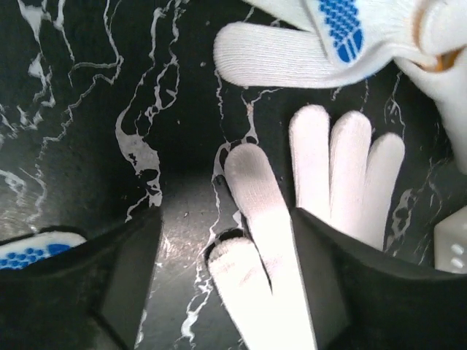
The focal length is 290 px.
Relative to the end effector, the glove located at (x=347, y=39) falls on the right.
